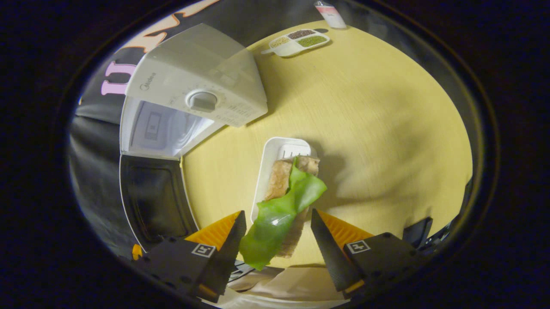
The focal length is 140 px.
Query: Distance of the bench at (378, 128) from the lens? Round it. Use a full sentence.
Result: Measured from the camera, the bench at (378, 128) is 0.17 metres away.
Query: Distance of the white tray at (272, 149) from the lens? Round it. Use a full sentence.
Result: Measured from the camera, the white tray at (272, 149) is 0.23 metres away.
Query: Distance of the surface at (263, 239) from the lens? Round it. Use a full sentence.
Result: Measured from the camera, the surface at (263, 239) is 0.11 metres away.
